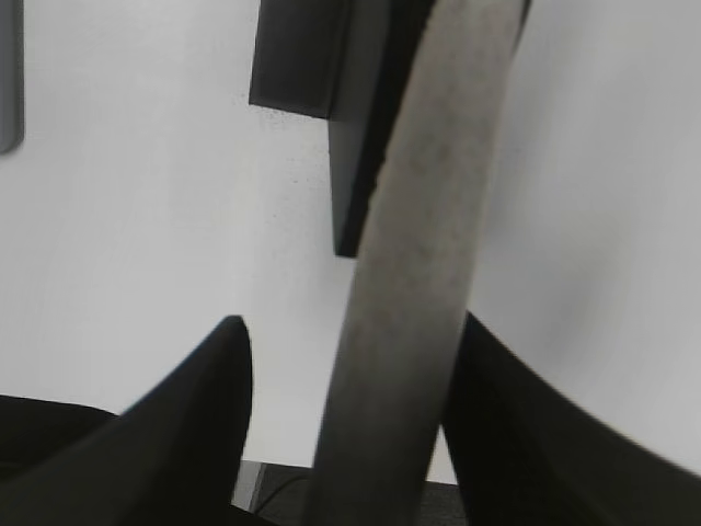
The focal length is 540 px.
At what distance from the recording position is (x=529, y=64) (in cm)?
20.4

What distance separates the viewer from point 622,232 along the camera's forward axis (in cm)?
23.9

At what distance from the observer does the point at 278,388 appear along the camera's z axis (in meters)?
0.267

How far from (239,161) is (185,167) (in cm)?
2.1

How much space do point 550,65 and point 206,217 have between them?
148 mm

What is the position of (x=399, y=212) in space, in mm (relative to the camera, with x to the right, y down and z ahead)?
(7, -4, 75)

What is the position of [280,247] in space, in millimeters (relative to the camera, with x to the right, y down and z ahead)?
(-31, 2, 233)

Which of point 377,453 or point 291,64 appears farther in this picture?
point 291,64

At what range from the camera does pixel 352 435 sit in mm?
84

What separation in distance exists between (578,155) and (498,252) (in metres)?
0.052

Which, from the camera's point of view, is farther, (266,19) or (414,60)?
(266,19)

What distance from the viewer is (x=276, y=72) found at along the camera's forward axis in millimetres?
197

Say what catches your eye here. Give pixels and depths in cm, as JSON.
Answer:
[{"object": "black knife stand", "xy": [319, 66], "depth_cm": 19.7}]

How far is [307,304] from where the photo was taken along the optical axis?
0.808 ft

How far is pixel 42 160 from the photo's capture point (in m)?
0.210

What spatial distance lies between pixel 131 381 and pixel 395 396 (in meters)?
0.217

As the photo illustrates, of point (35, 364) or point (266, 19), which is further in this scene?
point (35, 364)

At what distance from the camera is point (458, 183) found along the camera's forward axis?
73mm
